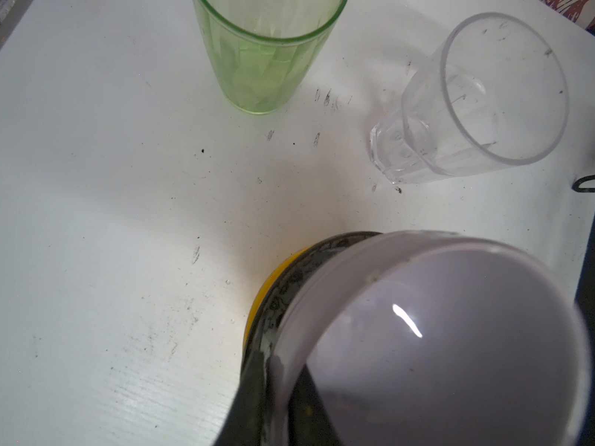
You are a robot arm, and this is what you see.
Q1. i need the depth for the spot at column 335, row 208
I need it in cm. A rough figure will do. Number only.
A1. 21

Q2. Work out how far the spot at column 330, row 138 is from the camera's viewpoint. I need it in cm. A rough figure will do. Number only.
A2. 22

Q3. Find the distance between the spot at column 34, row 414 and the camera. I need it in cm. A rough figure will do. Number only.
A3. 15

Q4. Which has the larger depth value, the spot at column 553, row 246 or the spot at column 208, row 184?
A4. spot at column 553, row 246

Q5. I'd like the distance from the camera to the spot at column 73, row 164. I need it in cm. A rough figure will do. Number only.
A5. 17

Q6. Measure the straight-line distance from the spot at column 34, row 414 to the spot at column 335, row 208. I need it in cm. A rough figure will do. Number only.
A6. 25

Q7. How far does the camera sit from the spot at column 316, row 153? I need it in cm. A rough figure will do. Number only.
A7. 21

